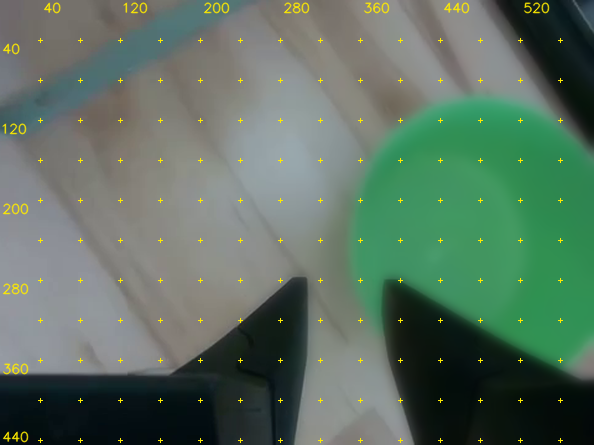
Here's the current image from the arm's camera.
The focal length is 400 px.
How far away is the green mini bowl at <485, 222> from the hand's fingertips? 13.2 cm
